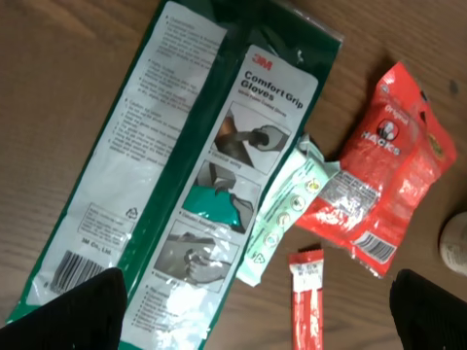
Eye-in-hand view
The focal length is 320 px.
<question>How far must I translate sideways so my jaws align with the green glove pack seen at 220,91? Give it in inches.</question>
<answer>Left: 1.0 in.</answer>
<question>Operator question: is the red snack bag seen at 400,154 to the gripper's left in this view? True or false?</question>
<answer>False.</answer>
<question>how far in front of the tool tip is the red snack bag seen at 400,154, along the approach
Give it in inches.</question>
<answer>6.8 in.</answer>
<question>Guess how far the green glove pack seen at 220,91 is from the lens. Give it in inches.</question>
<answer>9.1 in.</answer>
